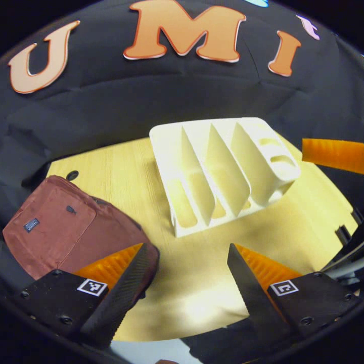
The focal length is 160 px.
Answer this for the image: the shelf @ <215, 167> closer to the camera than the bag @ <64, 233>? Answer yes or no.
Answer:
no
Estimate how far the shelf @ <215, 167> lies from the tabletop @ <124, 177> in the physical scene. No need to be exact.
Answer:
31 centimeters
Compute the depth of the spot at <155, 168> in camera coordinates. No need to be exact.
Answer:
56 centimeters
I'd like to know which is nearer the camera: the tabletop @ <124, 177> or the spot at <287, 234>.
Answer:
the spot at <287, 234>
